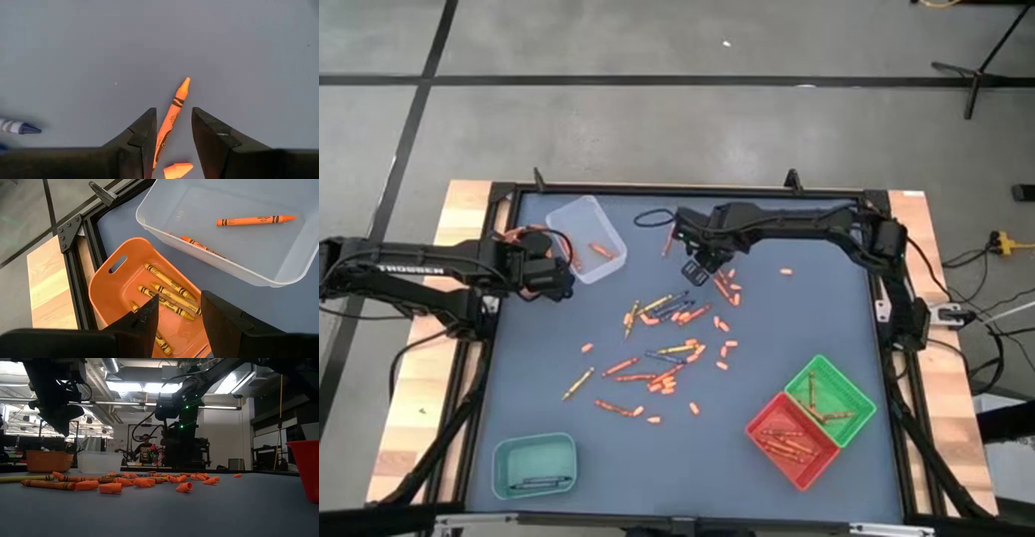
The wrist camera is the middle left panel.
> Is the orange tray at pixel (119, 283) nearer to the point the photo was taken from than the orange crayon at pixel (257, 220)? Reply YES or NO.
NO
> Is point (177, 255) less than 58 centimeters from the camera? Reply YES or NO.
YES
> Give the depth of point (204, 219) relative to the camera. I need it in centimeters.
About 24 centimeters
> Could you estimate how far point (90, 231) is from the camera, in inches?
About 12 inches
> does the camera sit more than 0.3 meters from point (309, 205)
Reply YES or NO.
NO
